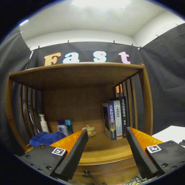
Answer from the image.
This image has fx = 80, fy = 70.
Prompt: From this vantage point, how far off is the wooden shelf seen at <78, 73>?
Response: 0.317 m

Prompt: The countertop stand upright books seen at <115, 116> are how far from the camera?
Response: 0.395 m

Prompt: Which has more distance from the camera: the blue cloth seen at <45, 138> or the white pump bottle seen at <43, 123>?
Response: the white pump bottle

